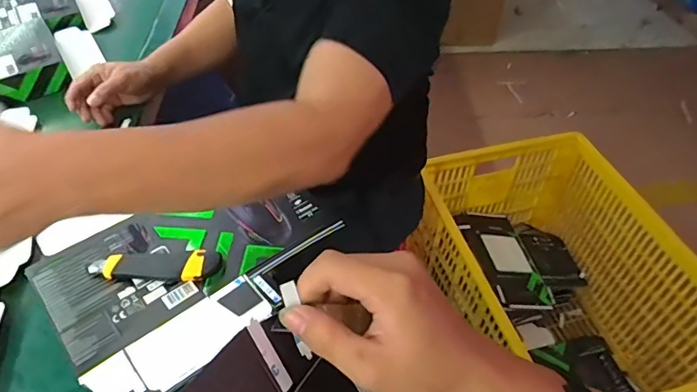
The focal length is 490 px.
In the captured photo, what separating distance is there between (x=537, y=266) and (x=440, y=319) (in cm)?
121.9

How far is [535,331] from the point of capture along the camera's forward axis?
4.546ft

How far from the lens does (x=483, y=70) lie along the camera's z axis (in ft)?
7.537

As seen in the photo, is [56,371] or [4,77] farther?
[4,77]

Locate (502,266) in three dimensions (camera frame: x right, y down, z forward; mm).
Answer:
(437, 202, 1401)

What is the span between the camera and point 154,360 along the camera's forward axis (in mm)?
531

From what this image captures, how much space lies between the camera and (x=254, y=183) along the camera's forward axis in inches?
17.26

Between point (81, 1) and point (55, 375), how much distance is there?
3.007ft

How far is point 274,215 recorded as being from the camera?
0.690 meters

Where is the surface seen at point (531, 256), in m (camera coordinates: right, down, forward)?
(0.526, 0.175, 1.424)

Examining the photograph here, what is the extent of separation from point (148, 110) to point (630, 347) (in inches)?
53.72

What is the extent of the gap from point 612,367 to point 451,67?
1311mm

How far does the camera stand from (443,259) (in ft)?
4.122

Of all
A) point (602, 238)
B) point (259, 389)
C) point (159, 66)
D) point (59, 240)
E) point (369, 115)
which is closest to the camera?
point (259, 389)

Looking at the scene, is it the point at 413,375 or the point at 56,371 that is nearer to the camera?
the point at 413,375

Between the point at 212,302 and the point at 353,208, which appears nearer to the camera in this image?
the point at 212,302

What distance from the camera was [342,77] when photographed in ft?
1.567

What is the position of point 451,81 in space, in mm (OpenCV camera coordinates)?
(445, -495, 2113)

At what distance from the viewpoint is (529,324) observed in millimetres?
1392

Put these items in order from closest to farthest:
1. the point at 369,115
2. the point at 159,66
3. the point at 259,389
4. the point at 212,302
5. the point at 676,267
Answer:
the point at 259,389 → the point at 369,115 → the point at 212,302 → the point at 159,66 → the point at 676,267

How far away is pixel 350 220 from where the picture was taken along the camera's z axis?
85.3 cm

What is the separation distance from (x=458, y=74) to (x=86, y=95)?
171.0 cm

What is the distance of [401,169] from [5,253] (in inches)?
24.97
